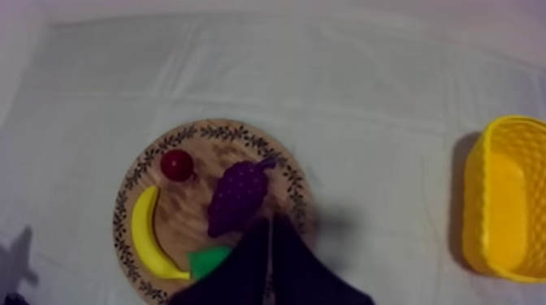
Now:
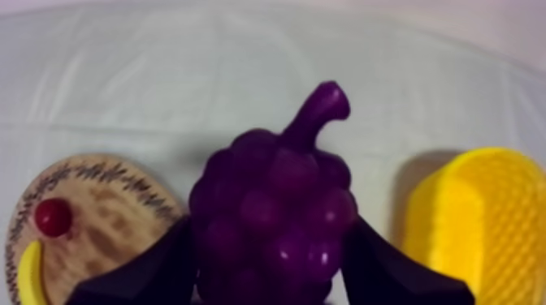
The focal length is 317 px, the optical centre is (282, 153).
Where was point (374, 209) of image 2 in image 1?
[438, 171]
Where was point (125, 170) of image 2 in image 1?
[247, 131]
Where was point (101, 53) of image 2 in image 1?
[224, 49]
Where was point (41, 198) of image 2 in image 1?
[163, 152]
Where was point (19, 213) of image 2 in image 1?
[138, 165]
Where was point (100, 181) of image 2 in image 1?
[224, 139]
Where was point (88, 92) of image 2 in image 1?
[213, 75]
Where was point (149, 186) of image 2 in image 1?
[266, 143]
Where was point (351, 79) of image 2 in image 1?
[418, 77]
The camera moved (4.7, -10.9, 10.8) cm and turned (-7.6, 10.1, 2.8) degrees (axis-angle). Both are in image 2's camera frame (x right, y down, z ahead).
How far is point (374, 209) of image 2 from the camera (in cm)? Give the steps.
Same point in image 1: (438, 171)
Lens distortion: too large to triangulate
Depth ~ 35.5 cm
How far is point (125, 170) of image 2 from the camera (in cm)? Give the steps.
Same point in image 1: (247, 131)
Lens distortion: too large to triangulate
Depth ~ 33.3 cm
